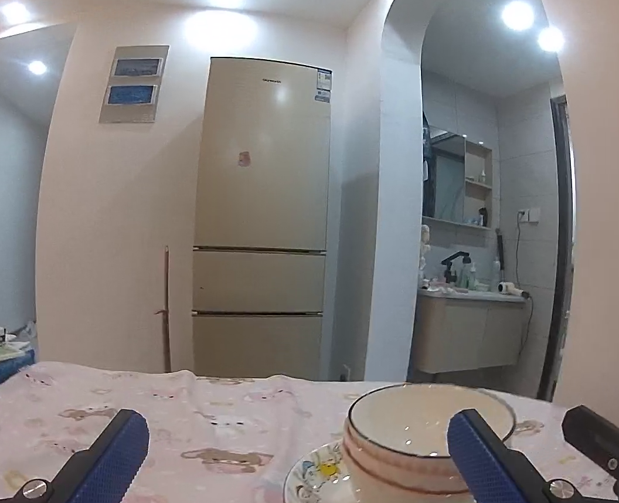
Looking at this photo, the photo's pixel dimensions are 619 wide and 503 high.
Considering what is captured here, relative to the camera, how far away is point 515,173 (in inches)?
87.82

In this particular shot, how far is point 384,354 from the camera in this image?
160.8cm

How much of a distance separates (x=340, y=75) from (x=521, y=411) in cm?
207.3

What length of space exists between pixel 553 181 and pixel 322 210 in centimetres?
161.1

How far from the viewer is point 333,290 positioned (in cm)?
201.7

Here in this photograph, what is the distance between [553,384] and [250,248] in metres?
2.065

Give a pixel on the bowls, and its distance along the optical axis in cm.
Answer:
(417, 469), 16.1 cm

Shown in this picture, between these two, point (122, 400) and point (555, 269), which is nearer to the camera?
point (122, 400)

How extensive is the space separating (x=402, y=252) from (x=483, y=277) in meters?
1.021

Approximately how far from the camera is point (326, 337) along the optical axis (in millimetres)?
2005

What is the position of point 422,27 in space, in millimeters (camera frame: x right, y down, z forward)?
(596, -1218, 1594)

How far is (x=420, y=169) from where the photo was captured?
166.3cm

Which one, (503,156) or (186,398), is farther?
(503,156)

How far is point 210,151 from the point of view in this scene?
132.8cm

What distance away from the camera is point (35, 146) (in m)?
2.996

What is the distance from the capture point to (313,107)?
144.3 centimetres

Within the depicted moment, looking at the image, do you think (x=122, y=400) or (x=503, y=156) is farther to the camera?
(x=503, y=156)

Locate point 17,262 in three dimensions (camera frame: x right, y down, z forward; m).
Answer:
(-2.992, -0.024, 2.820)

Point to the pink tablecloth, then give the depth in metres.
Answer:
(194, 498), 0.240 metres
